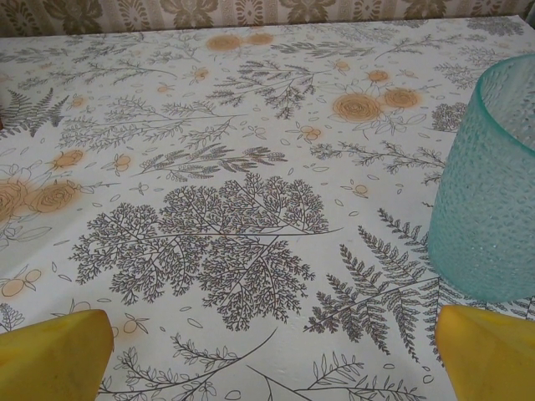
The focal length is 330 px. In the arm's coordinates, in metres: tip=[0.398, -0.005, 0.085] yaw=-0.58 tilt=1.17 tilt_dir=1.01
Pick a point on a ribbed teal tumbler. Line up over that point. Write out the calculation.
Ribbed teal tumbler: pixel (493, 183)
Spot straight below the gripper: (280, 384)
Offset right in the picture ≈ 0.078 m
Offset up in the picture ≈ 0.043 m
Picture right, in the arm's axes = (cos(yaw), sin(yaw)) = (cos(-0.58), sin(-0.58)) = (0.836, -0.548)
Picture up, in the arm's axes = (-sin(yaw), cos(yaw)) = (0.548, 0.836)
Move = offset right · picture right + offset up · picture up = 0.078 · (0.836, -0.548) + 0.043 · (0.548, 0.836) = (0.089, -0.007) m
New position = tip + move = (0.398, -0.005) + (0.089, -0.007) = (0.487, -0.012) m
Distance to move = √(0.089² + (-0.007)²) = 0.089 m
Lined up already (within 0.02 m)? 0.089 ≥ 0.02, so no
